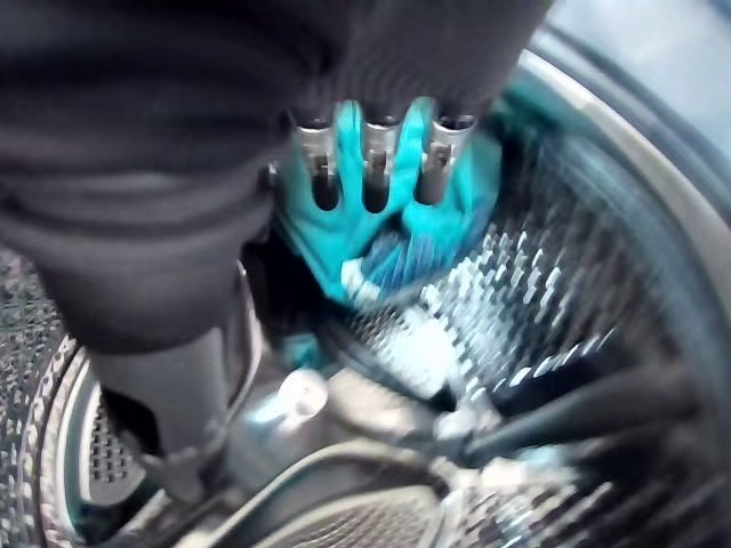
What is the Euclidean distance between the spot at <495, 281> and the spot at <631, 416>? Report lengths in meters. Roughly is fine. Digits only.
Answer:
0.05
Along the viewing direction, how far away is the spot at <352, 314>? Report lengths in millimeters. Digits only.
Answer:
124
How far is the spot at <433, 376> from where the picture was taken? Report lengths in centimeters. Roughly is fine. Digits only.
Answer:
12
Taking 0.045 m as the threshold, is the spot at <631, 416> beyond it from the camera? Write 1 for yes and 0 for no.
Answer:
1
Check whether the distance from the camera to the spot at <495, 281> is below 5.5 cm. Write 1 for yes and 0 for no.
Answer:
0
